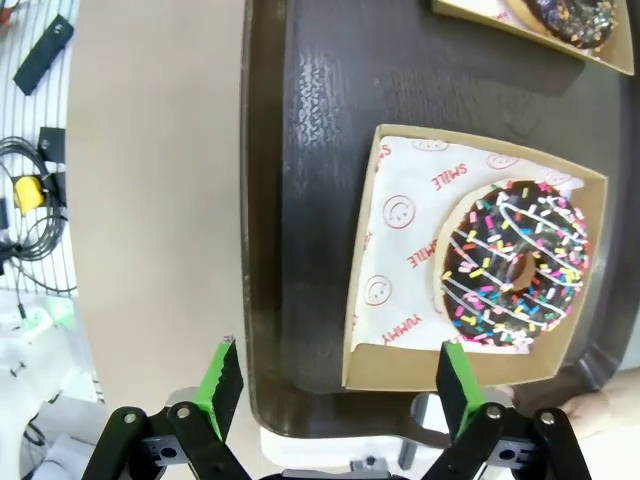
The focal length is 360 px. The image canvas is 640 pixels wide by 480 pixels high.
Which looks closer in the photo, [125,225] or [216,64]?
[216,64]

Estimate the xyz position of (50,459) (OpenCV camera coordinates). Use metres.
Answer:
(-1.470, 1.154, 1.322)

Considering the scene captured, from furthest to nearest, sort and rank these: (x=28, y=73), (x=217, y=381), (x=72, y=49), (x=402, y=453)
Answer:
(x=28, y=73) > (x=72, y=49) > (x=402, y=453) > (x=217, y=381)

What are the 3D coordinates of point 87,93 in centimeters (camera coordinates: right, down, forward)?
(-28.6, -18.8, 35.2)

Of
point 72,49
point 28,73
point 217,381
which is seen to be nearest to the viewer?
point 217,381

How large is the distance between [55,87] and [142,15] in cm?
28.3

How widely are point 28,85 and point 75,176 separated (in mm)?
296

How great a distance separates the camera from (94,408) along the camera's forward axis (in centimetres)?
148.3

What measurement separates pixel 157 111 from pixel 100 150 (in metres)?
0.088

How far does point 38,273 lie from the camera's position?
0.545 m

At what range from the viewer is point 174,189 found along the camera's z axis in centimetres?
39.2

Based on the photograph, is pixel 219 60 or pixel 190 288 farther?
pixel 190 288

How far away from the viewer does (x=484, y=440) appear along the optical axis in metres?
0.078

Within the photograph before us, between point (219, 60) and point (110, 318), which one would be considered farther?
point (110, 318)

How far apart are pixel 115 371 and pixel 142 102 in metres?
0.370

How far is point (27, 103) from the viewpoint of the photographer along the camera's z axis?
46.2 centimetres

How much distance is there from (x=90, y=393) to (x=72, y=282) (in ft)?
0.811

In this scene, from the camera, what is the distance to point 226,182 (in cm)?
39.4

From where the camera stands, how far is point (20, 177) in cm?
48.0

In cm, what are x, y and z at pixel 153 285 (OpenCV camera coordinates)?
(-20.8, 4.8, 41.9)

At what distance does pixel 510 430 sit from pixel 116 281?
0.457 meters

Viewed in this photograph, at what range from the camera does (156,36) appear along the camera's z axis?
34.3cm

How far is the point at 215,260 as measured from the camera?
0.416m
